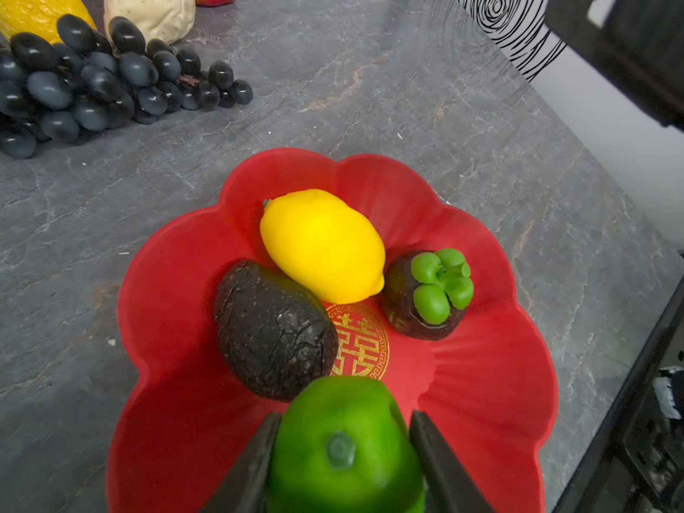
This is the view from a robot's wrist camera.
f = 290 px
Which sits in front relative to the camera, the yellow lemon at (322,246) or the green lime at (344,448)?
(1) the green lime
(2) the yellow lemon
1
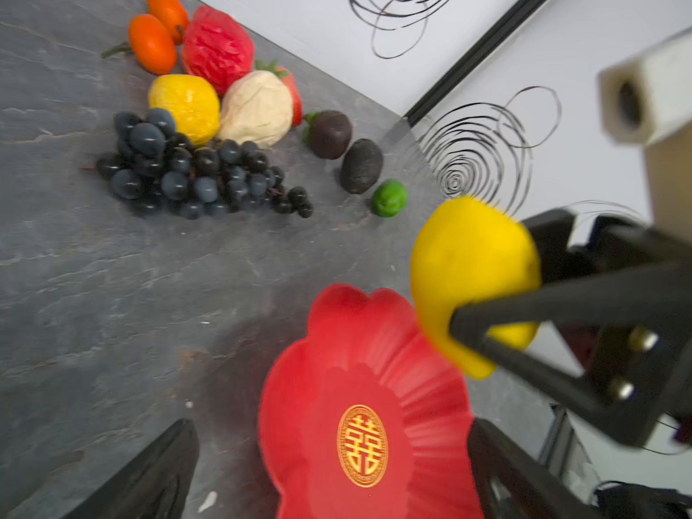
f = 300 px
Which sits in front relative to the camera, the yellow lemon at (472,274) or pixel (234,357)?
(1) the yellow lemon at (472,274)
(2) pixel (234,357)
1
